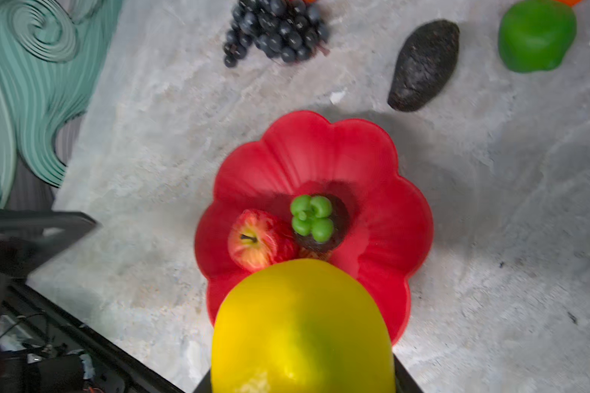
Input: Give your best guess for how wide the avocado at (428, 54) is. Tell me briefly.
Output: About 54 millimetres, judging by the image.
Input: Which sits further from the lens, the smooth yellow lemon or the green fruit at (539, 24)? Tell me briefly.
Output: The farther one is the green fruit.
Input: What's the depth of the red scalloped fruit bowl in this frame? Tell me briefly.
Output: Roughly 302 millimetres.
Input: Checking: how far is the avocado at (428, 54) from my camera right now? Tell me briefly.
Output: The camera is 239 millimetres from the avocado at (428, 54).
